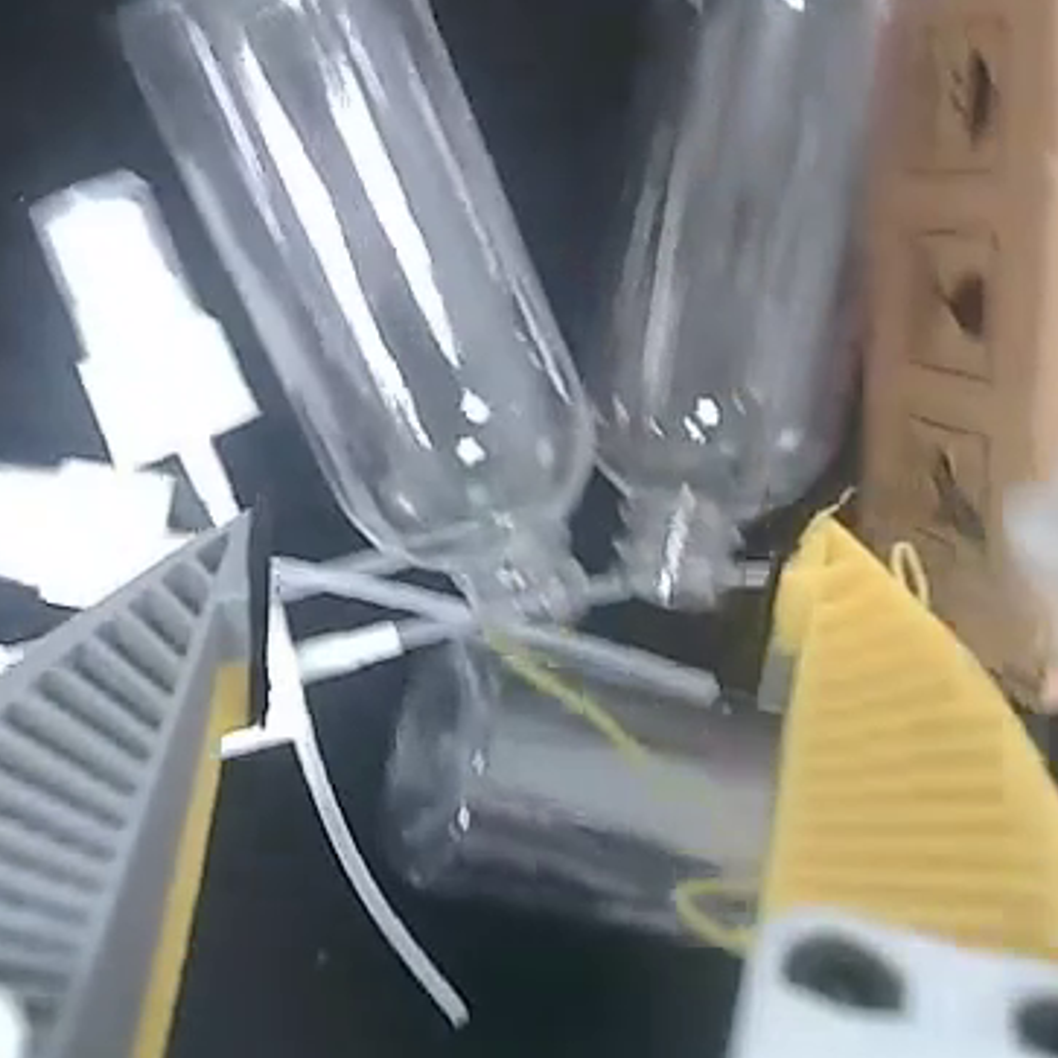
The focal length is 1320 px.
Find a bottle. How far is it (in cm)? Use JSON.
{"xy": [290, 59], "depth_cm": 17.8}
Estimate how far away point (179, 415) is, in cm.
20.3
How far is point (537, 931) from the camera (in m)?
0.241
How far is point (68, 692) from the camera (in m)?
0.106
